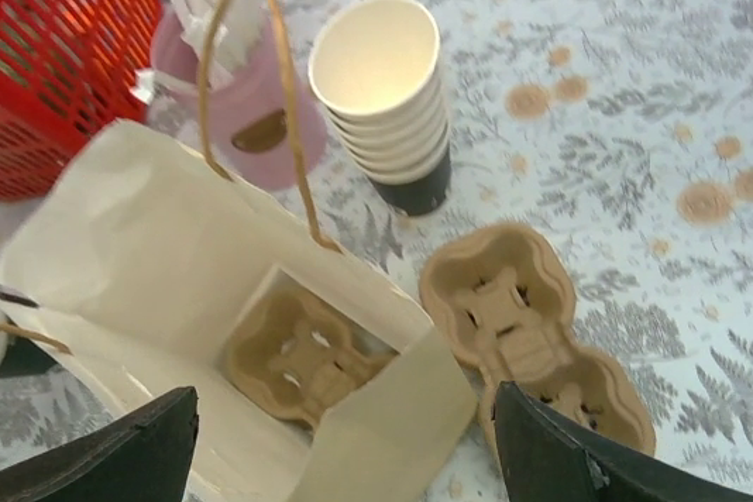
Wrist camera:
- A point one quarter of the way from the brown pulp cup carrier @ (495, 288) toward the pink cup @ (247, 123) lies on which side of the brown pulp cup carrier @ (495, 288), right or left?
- Left
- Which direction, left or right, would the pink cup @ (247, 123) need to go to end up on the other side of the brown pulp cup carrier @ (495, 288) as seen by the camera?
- Right
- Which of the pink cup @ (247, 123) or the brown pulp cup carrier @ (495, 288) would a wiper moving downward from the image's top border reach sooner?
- The pink cup
